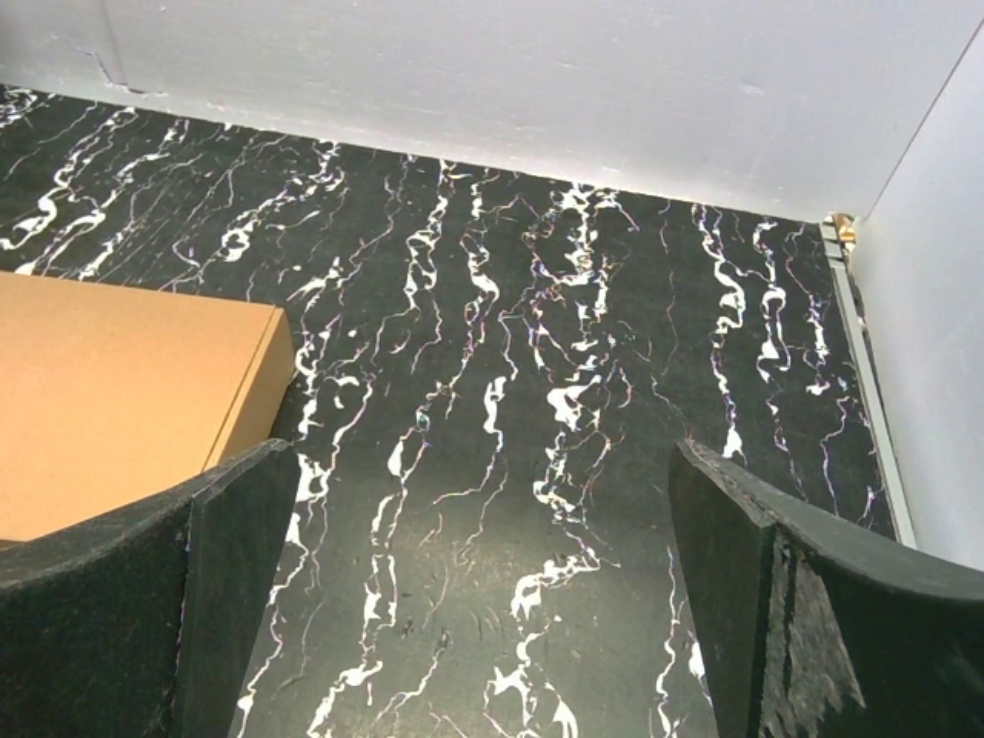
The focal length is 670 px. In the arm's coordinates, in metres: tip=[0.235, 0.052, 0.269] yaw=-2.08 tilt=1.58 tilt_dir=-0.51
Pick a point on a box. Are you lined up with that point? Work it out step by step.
Box: at (65, 392)
Where the gripper would land if it went straight down: (455, 736)
Gap right in the image ≈ -0.233 m
Gap up in the image ≈ 0.163 m
Image right, in the arm's axes = (cos(yaw), sin(yaw)) = (cos(-2.08), sin(-2.08)) = (-0.487, -0.873)
Image up, in the arm's axes = (-sin(yaw), cos(yaw)) = (0.873, -0.487)
Move = gap right * image right + gap up * image up = -0.233 * (-0.487, -0.873) + 0.163 * (0.873, -0.487) = (0.256, 0.124) m
New position = tip + move = (0.235, 0.052) + (0.256, 0.124) = (0.491, 0.176) m
Length of the move = sqrt(0.256^2 + 0.124^2) = 0.284 m
Lined up (within 0.02 m)? 0.284 >= 0.02, so no
